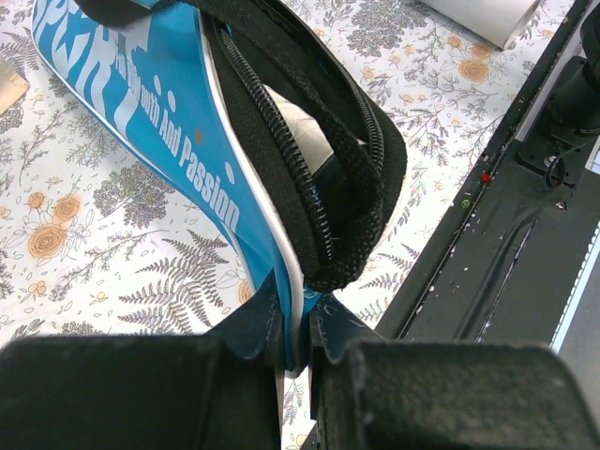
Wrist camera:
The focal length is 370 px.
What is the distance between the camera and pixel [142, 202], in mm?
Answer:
408 mm
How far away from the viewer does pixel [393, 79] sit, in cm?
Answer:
48.0 cm
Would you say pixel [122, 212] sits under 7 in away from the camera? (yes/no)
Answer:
no
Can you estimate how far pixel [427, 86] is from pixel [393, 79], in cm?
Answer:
4.6 cm
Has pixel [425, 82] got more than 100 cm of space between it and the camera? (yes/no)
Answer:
no
